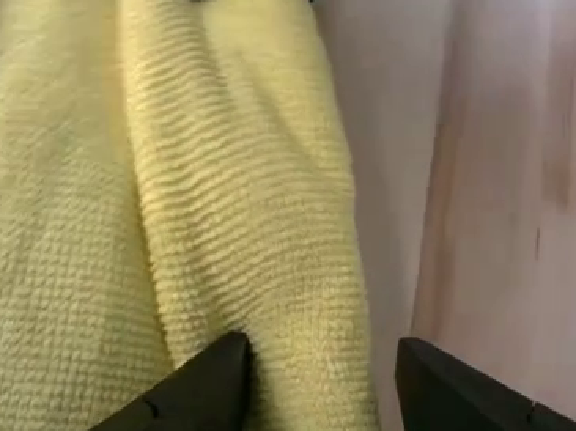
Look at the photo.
Question: Does the end effector need a leftward or rightward shift to align with the yellow towel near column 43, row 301?
[A] right
[B] left
Answer: B

Question: Tell me the distance from the viewpoint to the yellow towel.
[A] 19.2 centimeters
[B] 9.1 centimeters
Answer: B

Question: In the gripper's own coordinates, how far up or down is the yellow towel from its approach axis in cm?
Answer: up: 2.0 centimeters

